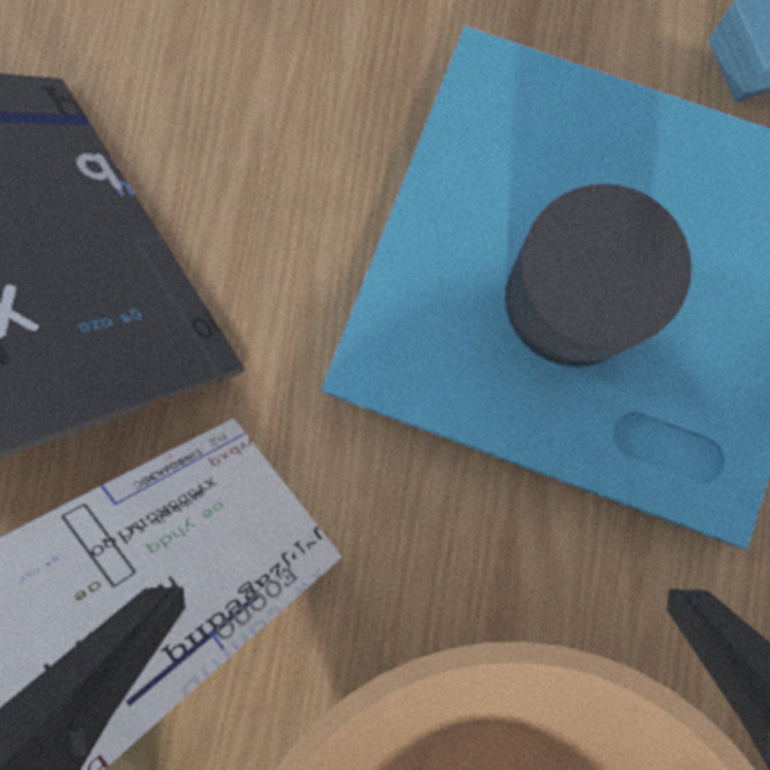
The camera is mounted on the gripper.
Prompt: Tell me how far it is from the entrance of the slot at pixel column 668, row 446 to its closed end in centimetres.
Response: 0.4 centimeters

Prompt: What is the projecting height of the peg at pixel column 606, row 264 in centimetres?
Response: 3.4 centimeters

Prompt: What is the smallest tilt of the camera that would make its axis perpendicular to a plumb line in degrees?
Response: 82 degrees

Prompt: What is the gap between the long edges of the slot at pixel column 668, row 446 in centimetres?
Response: 1.4 centimeters

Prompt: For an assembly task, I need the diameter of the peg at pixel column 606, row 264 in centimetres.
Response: 4.5 centimeters

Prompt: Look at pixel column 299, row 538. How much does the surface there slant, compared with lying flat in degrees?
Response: 45 degrees

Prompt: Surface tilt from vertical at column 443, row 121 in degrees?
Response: 90 degrees

